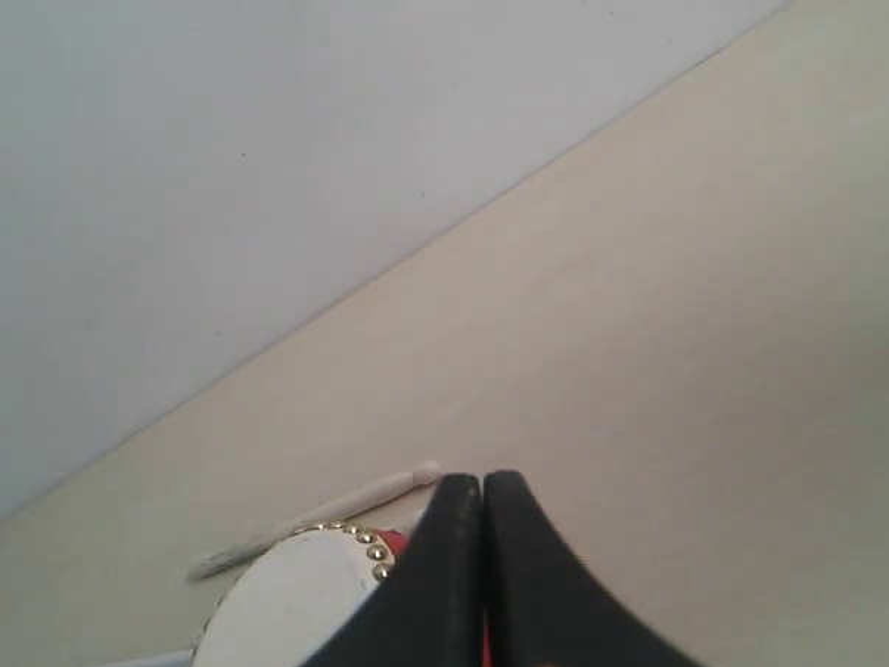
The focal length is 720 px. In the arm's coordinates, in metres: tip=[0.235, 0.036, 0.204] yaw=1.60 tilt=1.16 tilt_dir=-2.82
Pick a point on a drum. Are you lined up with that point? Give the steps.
Drum: at (288, 605)
Where the gripper would land if lowered vertically: below the picture
Gap right in the picture ≈ -0.172 m
Gap up in the picture ≈ 0.062 m
Picture right, in the arm's axes = (cos(yaw), sin(yaw)) = (cos(1.60), sin(1.60)) = (-0.029, 1.000)
Picture up, in the arm's axes = (-sin(yaw), cos(yaw)) = (-1.000, -0.029)
Move = gap right × picture right + gap up × picture up = -0.172 × (-0.029, 1.000) + 0.062 × (-1.000, -0.029) = (-0.057, -0.174) m
New position = tip + move = (0.235, 0.036) + (-0.057, -0.174) = (0.178, -0.138) m
Length of the move = √((-0.057)² + (-0.174)²) = 0.183 m
Lined up (within 0.02 m)? 0.183 ≥ 0.02, so no
